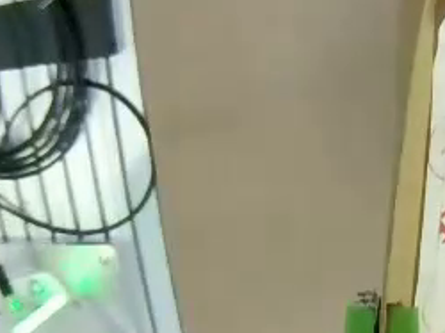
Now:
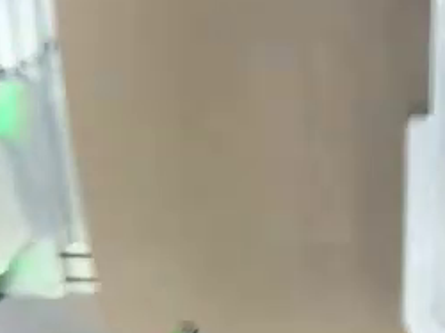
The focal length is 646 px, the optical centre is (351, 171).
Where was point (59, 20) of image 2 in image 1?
[170, 227]
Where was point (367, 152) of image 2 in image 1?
out of view
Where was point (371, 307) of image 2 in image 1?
out of view
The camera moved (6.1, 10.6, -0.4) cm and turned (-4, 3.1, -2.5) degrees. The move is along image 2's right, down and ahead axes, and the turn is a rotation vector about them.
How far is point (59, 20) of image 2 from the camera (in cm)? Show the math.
In image 1: (170, 227)
Lens distortion: too large to triangulate
Estimated depth: about 40.4 cm
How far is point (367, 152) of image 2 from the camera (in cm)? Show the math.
In image 1: out of view, so can't triangulate
Estimated depth: about 42.5 cm
